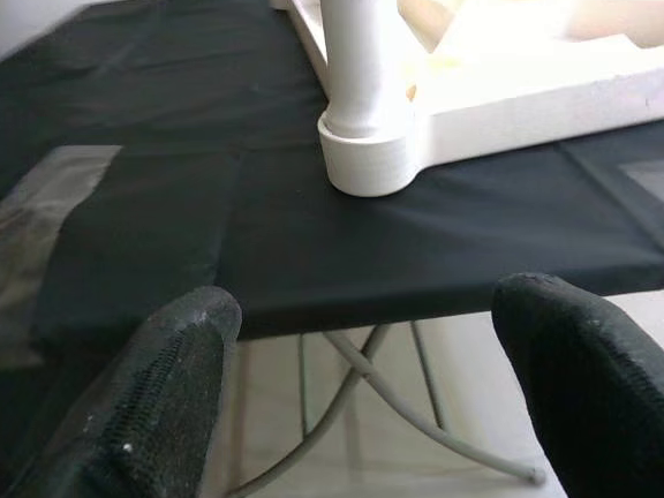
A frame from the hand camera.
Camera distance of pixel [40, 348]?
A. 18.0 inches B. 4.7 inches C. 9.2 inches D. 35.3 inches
C. 9.2 inches
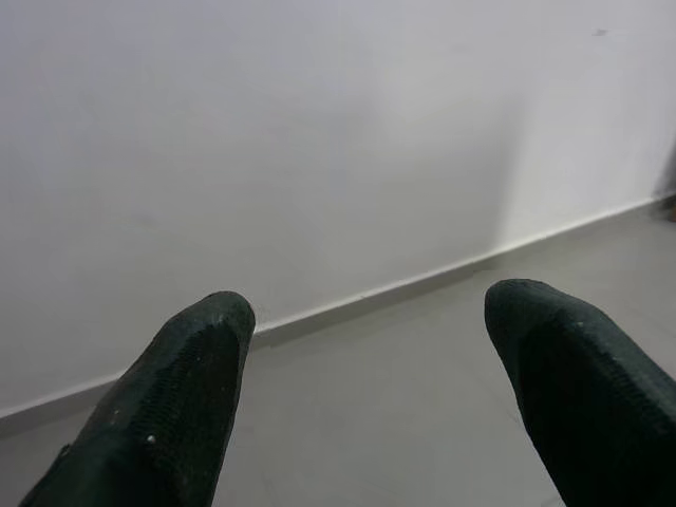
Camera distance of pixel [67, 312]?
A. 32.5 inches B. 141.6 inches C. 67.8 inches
A. 32.5 inches
